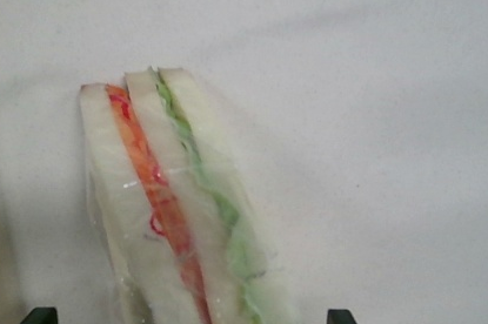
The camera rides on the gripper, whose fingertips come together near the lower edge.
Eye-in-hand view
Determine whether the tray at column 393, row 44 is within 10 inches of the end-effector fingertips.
Yep.
